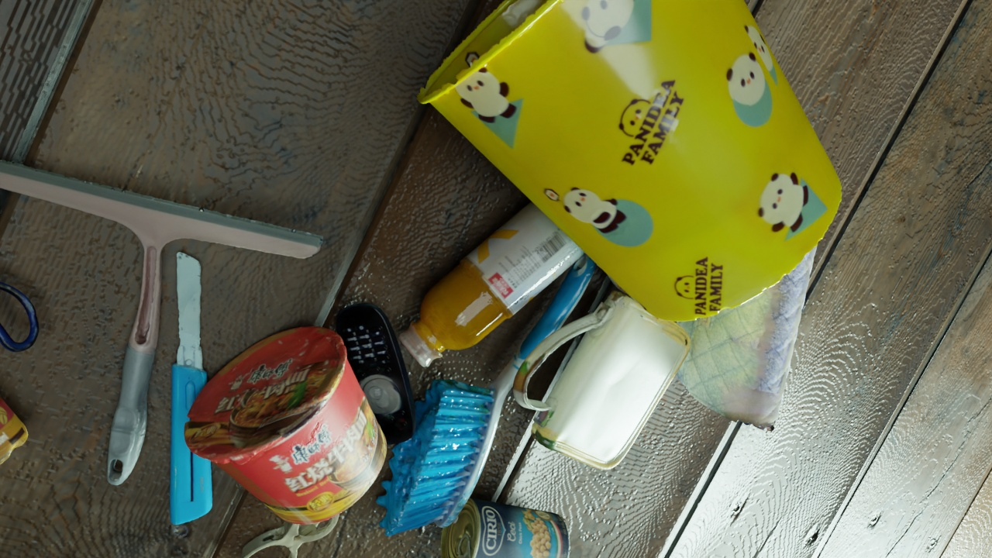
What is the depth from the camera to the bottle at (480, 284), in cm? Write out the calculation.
Opposite edges: (409, 353), (558, 227)
True size across the line of sight ≈ 17.4 cm
Apparent size = sqrt((558 - 409)^2 + (353 - 227)^2) = 195 px
Focal length ≈ 710 px
Distance = focal length * true size / apparent size = 710 * 17.4 / 195 = 63.4 cm
